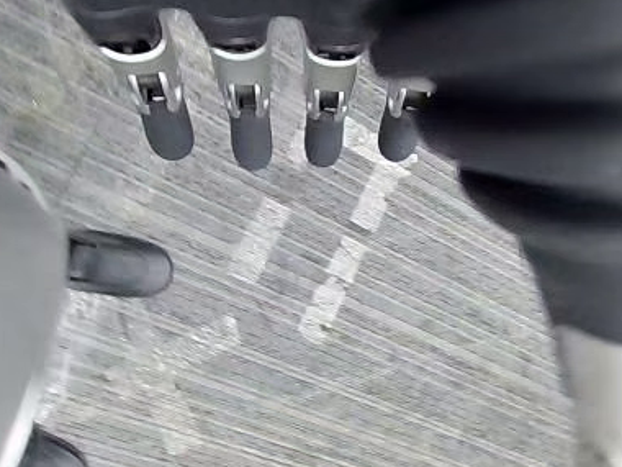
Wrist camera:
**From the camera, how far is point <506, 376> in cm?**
Around 68.6 cm

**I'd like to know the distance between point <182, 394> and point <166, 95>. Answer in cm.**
Around 50.6 cm

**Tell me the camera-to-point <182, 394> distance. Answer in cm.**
Around 60.3 cm

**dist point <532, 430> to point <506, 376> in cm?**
Around 9.9 cm

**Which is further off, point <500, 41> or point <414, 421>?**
Point <414, 421>

